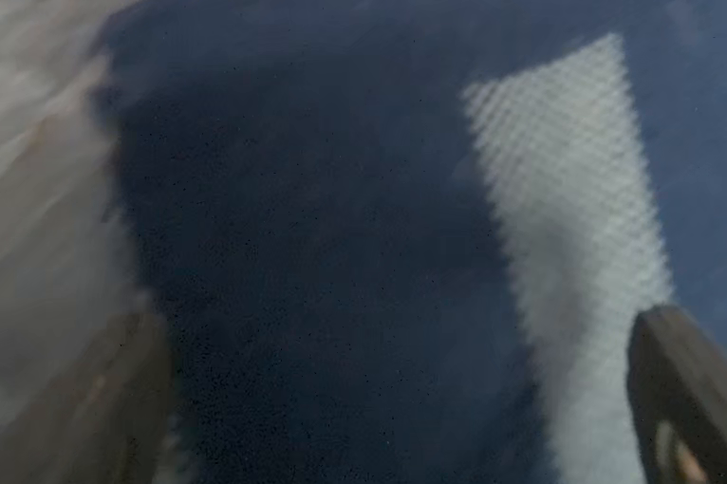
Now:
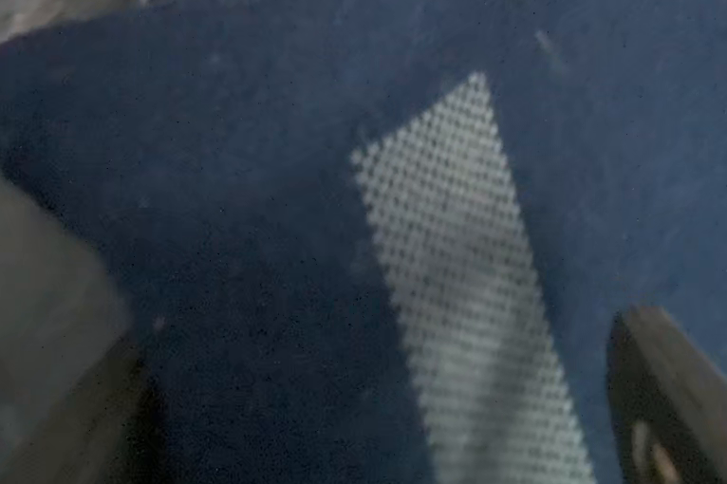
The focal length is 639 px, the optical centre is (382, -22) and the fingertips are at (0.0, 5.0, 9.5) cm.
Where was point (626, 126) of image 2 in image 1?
out of view
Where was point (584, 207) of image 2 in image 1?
[705, 170]
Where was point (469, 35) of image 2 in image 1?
out of view
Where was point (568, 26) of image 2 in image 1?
out of view
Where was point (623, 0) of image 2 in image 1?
out of view
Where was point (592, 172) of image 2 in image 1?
[715, 139]
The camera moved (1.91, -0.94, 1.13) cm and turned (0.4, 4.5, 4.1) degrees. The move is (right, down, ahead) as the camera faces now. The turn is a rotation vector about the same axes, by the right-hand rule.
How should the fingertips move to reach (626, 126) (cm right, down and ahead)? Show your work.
Match in image 1: out of view, so can't triangulate
Depth ≈ 11.7 cm
Right of the camera ≈ 4.5 cm
Down from the camera ≈ 2.5 cm
Offset = (right, down, depth) - fingertips = (4.5, 2.5, 11.7) - (0.0, 5.0, 9.5) = (4.5, -2.5, 2.2) cm
Is that point where the fingertips would close? no
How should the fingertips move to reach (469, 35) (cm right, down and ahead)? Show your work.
Match in image 1: out of view, so can't triangulate
Depth ≈ 10.8 cm
Right of the camera = (x - centre x) × depth / focal length = (469 - 382) × 10.8 / 639 = 1.5 cm
Down from the camera = (y - centre y) × depth / focal length = (35 - (-22)) × 10.8 / 639 = 1.0 cm
Offset = (right, down, depth) - fingertips = (1.5, 1.0, 10.8) - (0.0, 5.0, 9.5) = (1.5, -4.0, 1.3) cm
Is that point where the fingertips would close? no
